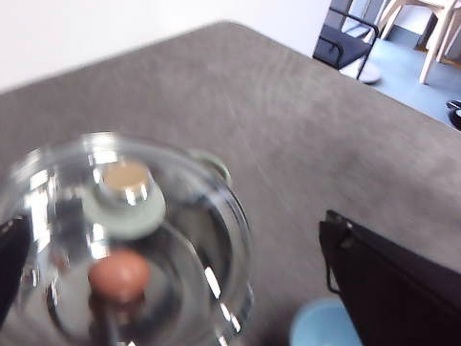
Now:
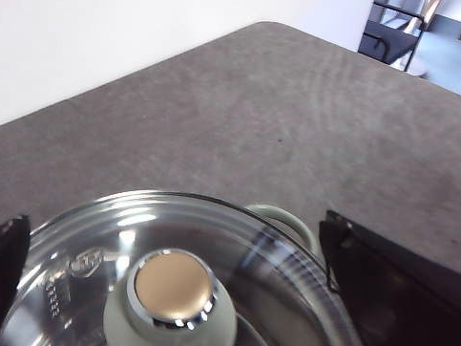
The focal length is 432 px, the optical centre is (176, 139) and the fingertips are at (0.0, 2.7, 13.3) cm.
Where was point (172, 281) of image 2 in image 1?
[125, 177]
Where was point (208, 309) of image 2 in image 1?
[146, 189]
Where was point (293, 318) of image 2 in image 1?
[204, 221]
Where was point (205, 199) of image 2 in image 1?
[155, 144]
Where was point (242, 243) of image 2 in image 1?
[176, 172]
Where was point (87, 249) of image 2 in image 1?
[72, 183]
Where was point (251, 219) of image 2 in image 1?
[185, 156]
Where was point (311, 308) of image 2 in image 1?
[217, 210]
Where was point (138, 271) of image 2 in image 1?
[106, 172]
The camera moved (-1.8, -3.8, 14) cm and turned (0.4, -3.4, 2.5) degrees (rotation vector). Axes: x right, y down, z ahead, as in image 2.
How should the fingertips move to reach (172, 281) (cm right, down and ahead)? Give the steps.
In image 1: (125, 177)
Lens distortion: small
Corrected for the turn = (125, 177) rotated by (-0.4, 3.4, -2.5) degrees = (153, 181)
Parallax in y = 181 - 281 = -100 px
Pixels from centre = 181 - 139 = 42 px
Depth = (focal length * move down - pixels from centre * move ahead) / parallax = (432 * (-3.8) - 42 * 14) / (-100) = (-1641.6 - 588) / (-100) = -2229.6 / (-100) = 22.3 cm
Right of the camera = (x - centre x) * depth / focal length = (172 - 176) * 22.3 / 432 = -0.2 cm
Down from the camera = (y - centre y) * depth / focal length = (281 - 139) * 22.3 / 432 = 7.3 cm
Offset = (right, down, depth) - fingertips = (-0.2, 7.3, 22.3) - (0.0, 2.7, 13.3) = (-0.2, 4.6, 9.0) cm
Between the fingers? no
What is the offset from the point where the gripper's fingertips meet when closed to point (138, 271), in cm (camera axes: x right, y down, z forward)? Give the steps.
In image 1: (106, 172)
Lens distortion: small
Corrected for the turn = (106, 172) rotated by (-0.4, 3.4, -2.5) degrees = (134, 177)
Parallax in y = 177 - 271 = -94 px
Pixels from centre = 177 - 139 = 38 px
Depth = (focal length * move down - pixels from centre * move ahead) / parallax = (432 * (-3.8) - 38 * 14) / (-94) = (-1641.6 - 532) / (-94) = -2173.6 / (-94) = 23.1 cm
Right of the camera = (x - centre x) * depth / focal length = (138 - 176) * 23.1 / 432 = -2.0 cm
Down from the camera = (y - centre y) * depth / focal length = (271 - 139) * 23.1 / 432 = 7.1 cm
Offset = (right, down, depth) - fingertips = (-2.0, 7.1, 23.1) - (0.0, 2.7, 13.3) = (-2.0, 4.4, 9.8) cm
Between the fingers? no
